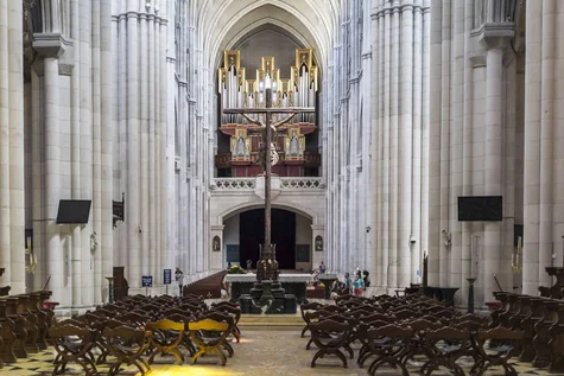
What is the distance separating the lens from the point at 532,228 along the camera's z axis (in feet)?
41.5

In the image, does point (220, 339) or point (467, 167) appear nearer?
point (220, 339)

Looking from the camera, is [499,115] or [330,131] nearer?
[499,115]

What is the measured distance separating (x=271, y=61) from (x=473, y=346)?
4601 cm

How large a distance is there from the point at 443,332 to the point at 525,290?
12.4ft

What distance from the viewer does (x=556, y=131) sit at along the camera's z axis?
12.3m

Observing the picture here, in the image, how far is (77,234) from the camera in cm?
1731

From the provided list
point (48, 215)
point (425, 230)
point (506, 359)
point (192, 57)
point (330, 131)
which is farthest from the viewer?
point (330, 131)

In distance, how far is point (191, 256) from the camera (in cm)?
4025

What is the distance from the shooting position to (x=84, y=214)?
1656 centimetres

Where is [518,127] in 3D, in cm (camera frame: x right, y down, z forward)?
(583, -150, 1877)

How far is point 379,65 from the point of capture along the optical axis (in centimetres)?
2699

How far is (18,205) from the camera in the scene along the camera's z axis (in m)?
13.2

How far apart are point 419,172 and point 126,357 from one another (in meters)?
17.9

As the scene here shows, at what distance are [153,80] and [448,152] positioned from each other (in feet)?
39.3

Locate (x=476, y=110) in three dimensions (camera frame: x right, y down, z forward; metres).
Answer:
(4.58, -1.82, 17.83)

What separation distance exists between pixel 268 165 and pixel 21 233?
31.5ft

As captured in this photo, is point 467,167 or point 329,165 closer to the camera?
point 467,167

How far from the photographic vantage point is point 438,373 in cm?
1039

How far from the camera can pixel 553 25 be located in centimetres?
1232

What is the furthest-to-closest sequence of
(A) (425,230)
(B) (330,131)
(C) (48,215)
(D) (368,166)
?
(B) (330,131) > (D) (368,166) > (A) (425,230) > (C) (48,215)

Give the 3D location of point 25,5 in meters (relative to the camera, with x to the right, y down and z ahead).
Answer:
(-5.59, -3.98, 16.17)

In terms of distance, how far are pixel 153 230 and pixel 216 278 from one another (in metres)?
14.8
